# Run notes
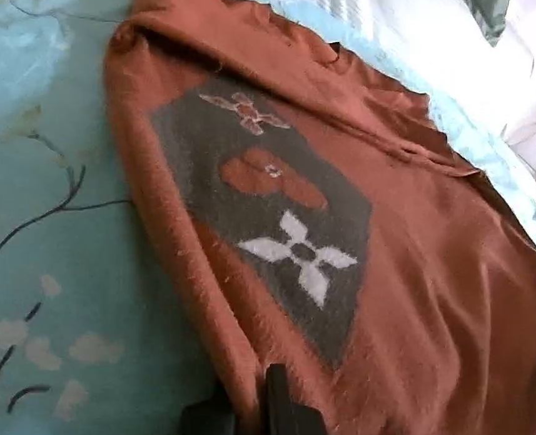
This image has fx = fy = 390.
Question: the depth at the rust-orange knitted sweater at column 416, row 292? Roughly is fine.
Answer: Around 0.23 m

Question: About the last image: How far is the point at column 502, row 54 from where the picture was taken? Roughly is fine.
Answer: Around 0.85 m

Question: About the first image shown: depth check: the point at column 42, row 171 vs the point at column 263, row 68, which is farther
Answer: The point at column 263, row 68

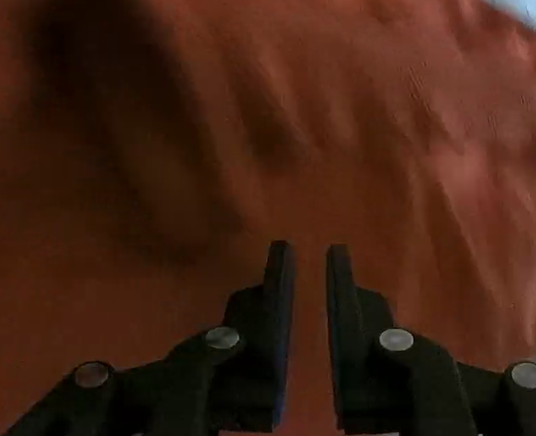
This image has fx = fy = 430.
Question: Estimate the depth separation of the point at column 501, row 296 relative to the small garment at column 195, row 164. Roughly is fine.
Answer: Around 0.04 m

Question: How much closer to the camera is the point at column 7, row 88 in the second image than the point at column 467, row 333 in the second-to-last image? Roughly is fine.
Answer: 0.10 m

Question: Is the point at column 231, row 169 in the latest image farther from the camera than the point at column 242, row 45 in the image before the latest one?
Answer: Nope

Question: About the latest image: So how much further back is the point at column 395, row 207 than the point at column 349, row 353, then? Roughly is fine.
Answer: Around 0.11 m

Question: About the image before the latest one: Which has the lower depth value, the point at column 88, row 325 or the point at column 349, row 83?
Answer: The point at column 88, row 325

